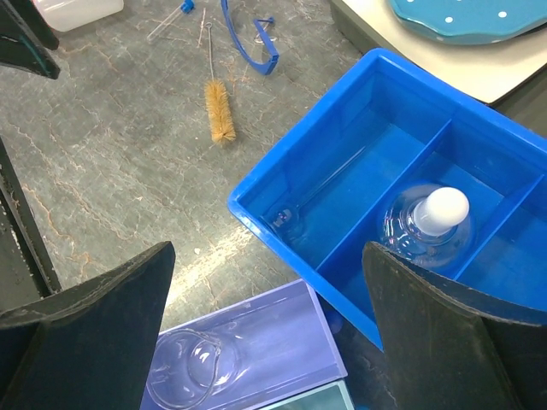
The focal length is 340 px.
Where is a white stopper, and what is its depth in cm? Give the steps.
Pixel: (445, 208)
Endpoints: (430, 194), (451, 227)
Size in pixels = sqrt((451 - 430)^2 + (227 - 194)^2) = 39 px
True size ≈ 2.6 cm
Depth = focal length * true size / size in pixels = 340 * 2.6 / 39 = 22.7 cm
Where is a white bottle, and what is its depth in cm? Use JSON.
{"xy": [63, 14], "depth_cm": 45.9}
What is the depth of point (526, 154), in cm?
25.5
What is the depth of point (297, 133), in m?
0.284
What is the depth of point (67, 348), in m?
0.072
